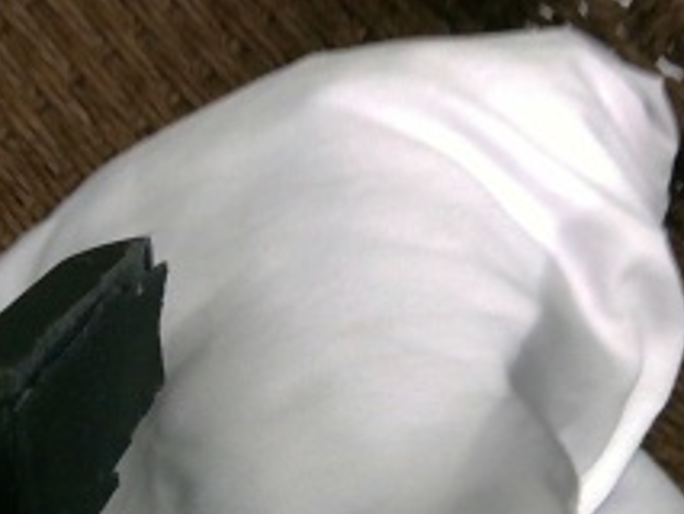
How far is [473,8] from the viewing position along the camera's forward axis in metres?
0.199

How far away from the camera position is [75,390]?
76 mm

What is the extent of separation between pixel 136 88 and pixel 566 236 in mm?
132

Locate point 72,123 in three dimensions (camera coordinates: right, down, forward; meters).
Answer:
(-0.078, -0.039, 0.205)

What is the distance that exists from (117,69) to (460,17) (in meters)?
0.103

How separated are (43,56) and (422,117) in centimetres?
12.5

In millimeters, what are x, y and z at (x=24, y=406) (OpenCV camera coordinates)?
(-29, 14, 66)

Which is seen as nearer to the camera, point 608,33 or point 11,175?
point 608,33

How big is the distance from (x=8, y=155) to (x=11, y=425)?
159 mm

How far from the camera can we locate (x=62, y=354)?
0.073m

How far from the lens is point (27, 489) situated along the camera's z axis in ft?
0.221

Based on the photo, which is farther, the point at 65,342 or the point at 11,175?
the point at 11,175

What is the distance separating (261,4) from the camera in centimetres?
20.9

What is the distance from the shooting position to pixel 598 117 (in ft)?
0.493

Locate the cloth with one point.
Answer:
(386, 329)

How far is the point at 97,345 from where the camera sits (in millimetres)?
80

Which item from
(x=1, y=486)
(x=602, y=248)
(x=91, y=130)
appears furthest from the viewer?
(x=91, y=130)

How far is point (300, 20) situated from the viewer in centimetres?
20.8
